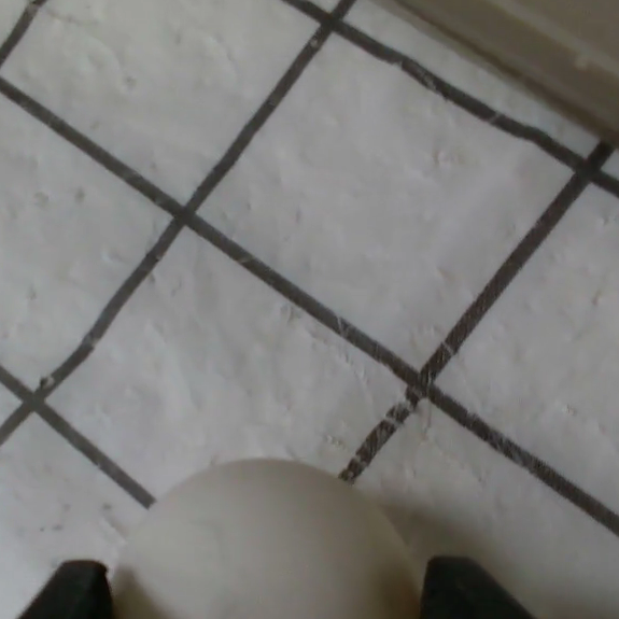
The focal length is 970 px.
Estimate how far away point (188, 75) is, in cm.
16.1
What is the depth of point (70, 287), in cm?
15.9
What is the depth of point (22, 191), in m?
0.165
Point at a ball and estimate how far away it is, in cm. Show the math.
Pixel: (267, 582)
Edges: (115, 605), (418, 605)
Apparent span = 418 - 115 = 303 px
True span ≈ 3.4 cm
Depth = focal length × true span / apparent span = 970 × 3.4 / 303 = 10.9 cm
